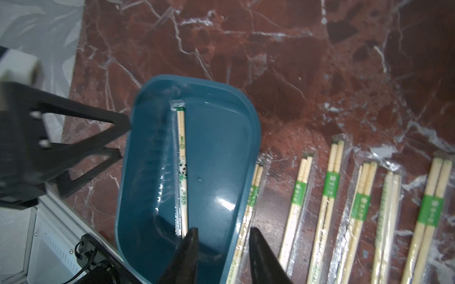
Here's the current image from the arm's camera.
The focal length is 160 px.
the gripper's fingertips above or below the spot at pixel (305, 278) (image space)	above
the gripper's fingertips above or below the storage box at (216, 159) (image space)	below
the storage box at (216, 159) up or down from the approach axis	down
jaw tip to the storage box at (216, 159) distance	5.5 inches
